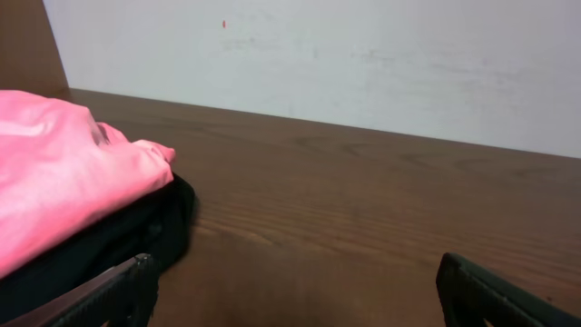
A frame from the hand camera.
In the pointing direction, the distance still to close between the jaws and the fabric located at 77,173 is 4.4 in.
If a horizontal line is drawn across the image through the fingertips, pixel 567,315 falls below it.
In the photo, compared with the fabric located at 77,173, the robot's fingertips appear lower.
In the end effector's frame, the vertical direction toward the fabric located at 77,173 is down.
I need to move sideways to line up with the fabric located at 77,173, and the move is 6.0 in left.
